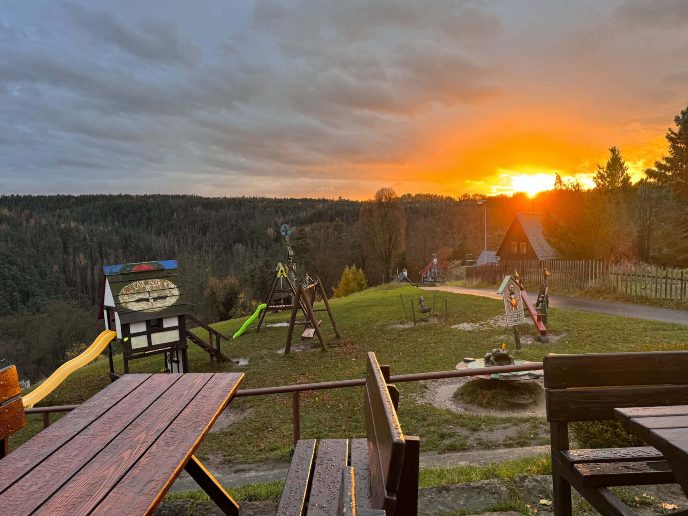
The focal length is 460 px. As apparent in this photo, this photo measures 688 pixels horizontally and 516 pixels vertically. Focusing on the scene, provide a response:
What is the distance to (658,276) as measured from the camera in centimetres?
1777

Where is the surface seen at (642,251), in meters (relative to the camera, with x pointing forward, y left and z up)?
(28.74, -18.08, 0.35)

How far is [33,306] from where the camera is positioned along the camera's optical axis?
52.9m

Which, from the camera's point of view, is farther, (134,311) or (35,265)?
(35,265)

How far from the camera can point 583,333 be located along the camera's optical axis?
13.9 meters

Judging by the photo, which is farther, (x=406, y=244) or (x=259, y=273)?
(x=406, y=244)

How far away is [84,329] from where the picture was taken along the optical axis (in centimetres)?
4103

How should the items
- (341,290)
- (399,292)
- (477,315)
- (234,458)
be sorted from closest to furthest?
(234,458) < (477,315) < (399,292) < (341,290)

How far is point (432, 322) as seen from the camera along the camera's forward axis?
61.5ft

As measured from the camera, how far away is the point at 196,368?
578 inches

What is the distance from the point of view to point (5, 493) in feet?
5.41

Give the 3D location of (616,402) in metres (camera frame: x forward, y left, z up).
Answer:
(2.44, -1.42, -0.75)

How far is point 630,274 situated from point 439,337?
943 centimetres

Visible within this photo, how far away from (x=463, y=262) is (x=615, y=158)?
121 feet

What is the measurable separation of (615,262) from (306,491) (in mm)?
26555

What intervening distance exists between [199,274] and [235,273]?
18127mm

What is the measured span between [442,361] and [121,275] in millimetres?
9100

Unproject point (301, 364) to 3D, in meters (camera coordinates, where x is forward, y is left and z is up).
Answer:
(13.74, 1.28, -3.21)

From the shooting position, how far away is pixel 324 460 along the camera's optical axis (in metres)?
2.61

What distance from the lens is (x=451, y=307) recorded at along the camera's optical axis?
69.7 feet

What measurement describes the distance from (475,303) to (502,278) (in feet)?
36.5

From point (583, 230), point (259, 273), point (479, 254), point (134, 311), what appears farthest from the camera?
point (479, 254)

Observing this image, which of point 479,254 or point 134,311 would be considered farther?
point 479,254
